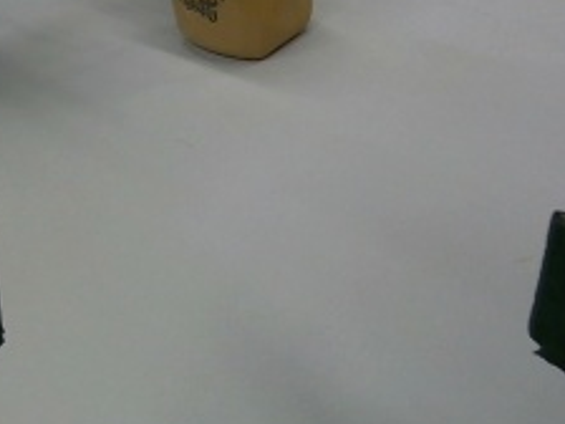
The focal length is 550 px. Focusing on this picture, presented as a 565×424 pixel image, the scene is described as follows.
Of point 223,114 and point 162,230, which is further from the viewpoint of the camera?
point 223,114

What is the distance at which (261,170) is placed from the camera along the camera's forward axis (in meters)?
0.243

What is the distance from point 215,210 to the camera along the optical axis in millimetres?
226

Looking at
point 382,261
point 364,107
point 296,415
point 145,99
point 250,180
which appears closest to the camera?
point 296,415

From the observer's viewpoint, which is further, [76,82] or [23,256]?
[76,82]

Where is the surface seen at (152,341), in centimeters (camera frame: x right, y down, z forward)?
(-4.4, 4.4, 18.2)

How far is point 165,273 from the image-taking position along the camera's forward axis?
204 millimetres

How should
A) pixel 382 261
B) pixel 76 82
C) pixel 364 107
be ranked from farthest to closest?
pixel 76 82
pixel 364 107
pixel 382 261

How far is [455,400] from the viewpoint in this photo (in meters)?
0.161

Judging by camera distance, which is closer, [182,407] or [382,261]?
[182,407]

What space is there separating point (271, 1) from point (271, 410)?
21.5cm

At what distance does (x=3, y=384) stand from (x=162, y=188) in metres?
0.102

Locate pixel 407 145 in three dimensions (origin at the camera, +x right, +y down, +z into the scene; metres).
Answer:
(0.053, -0.029, 0.246)

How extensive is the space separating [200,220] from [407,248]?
8.0 cm

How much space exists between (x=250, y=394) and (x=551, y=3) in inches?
11.25

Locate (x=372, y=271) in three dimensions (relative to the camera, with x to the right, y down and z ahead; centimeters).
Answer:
(3.0, 2.1, 19.7)

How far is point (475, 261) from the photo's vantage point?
0.197m

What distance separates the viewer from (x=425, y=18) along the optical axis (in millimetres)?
330

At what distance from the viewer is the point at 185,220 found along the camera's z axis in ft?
0.731

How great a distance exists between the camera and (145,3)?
39.4 centimetres

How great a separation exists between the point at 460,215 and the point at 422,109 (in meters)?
0.070

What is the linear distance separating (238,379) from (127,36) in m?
0.266

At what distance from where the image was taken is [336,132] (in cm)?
25.7
